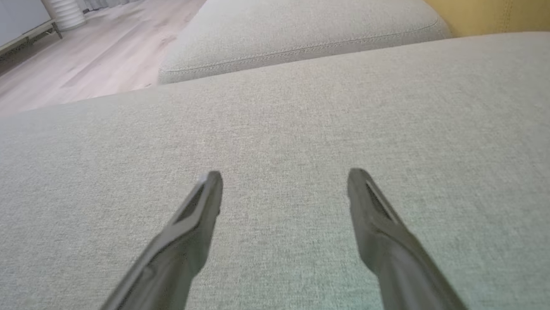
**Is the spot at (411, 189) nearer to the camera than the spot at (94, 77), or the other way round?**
the spot at (411, 189)

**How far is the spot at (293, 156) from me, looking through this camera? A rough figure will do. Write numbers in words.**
twenty-three centimetres

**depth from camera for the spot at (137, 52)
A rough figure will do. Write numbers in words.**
one hundred ninety centimetres

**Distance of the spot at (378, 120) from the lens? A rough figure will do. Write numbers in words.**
twenty-four centimetres

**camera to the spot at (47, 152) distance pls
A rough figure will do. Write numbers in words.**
thirty centimetres

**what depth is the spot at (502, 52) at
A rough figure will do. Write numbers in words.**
thirty-one centimetres

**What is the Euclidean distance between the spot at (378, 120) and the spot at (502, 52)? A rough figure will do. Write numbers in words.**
eighteen centimetres

